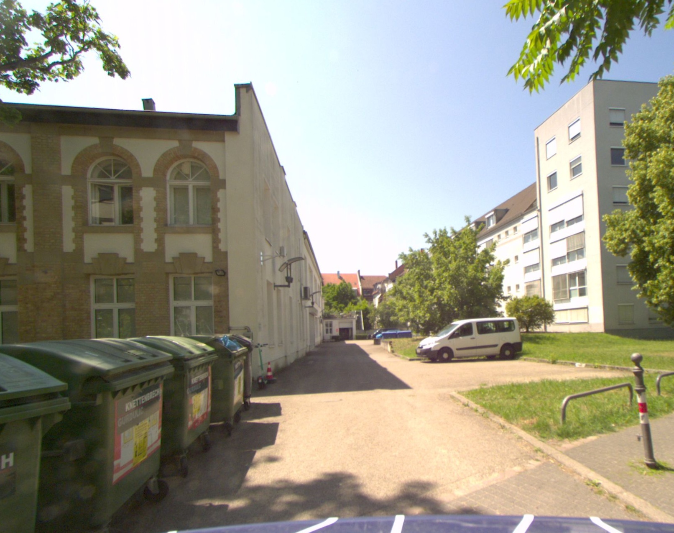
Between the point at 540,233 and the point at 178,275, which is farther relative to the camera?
the point at 540,233

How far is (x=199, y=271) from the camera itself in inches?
470

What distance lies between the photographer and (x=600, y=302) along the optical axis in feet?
86.1

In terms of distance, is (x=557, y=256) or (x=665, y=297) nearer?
(x=665, y=297)

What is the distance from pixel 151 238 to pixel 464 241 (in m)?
22.3

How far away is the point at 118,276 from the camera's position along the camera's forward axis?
1194 centimetres

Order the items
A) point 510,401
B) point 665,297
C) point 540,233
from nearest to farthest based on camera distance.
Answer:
point 510,401 → point 665,297 → point 540,233

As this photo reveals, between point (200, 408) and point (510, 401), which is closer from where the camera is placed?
point (200, 408)

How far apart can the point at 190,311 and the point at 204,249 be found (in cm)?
188

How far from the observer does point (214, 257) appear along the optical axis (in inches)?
471

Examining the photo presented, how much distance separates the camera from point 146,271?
12.0m

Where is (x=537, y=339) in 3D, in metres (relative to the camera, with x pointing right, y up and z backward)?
(12.80, -4.51, -22.03)

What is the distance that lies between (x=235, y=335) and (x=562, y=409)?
351 inches

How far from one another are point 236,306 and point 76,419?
30.4 feet

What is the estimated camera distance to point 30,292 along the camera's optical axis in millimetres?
11871

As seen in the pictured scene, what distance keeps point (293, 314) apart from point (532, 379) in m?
13.0

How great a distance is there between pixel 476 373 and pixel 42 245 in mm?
13111

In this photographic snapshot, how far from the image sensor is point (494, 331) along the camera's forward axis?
16.1 m

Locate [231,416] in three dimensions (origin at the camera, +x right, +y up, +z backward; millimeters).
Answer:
(-1467, -2148, -5522)

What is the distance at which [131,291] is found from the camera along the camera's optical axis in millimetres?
12681

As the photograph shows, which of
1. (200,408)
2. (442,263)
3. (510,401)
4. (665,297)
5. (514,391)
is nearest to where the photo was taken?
(200,408)

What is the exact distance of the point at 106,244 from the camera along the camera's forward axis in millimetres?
12182

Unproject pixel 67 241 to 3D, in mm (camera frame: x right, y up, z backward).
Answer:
(-7234, 559, -12171)
